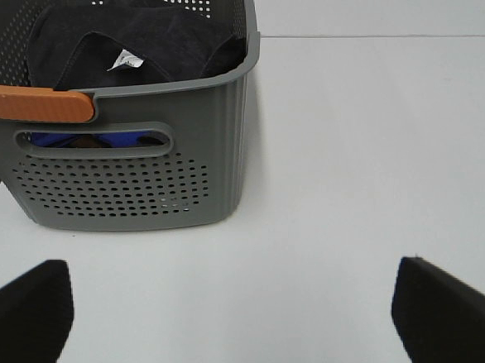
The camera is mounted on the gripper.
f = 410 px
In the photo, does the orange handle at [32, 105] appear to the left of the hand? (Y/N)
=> Y.
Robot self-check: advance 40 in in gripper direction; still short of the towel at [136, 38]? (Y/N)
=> N.
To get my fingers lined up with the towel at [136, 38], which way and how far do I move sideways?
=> 10.8 cm to the left, roughly.
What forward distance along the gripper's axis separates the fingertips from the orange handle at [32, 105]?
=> Looks like 16.7 cm.
